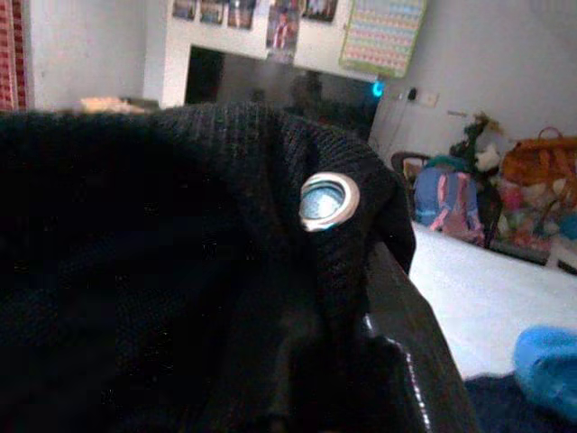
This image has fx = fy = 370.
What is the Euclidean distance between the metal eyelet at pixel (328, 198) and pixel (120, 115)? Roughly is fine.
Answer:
4 centimeters
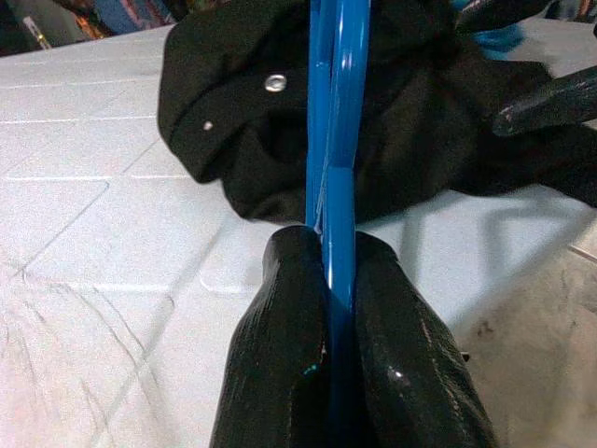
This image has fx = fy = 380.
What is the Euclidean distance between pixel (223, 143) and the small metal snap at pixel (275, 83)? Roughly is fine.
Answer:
5 centimeters
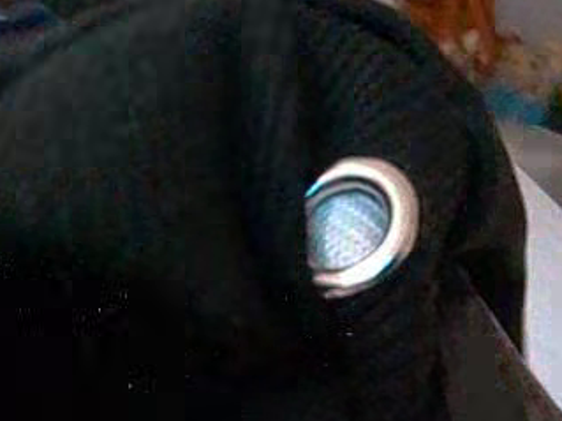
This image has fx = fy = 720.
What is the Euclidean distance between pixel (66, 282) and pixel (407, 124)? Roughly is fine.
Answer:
4 centimeters
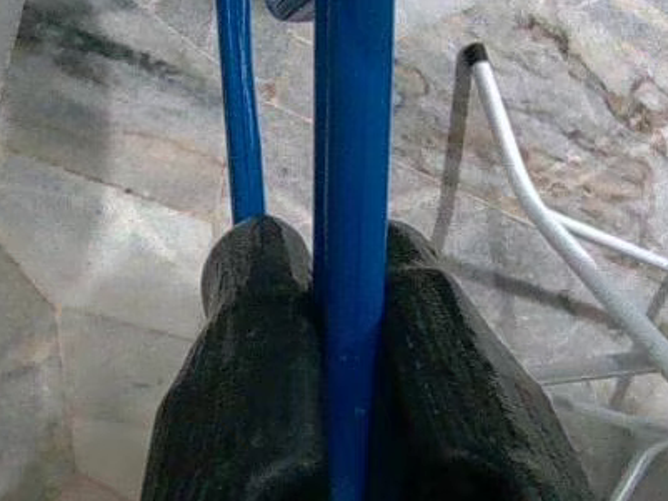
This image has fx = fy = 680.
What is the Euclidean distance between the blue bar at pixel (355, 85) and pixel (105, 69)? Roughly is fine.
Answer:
74 centimeters
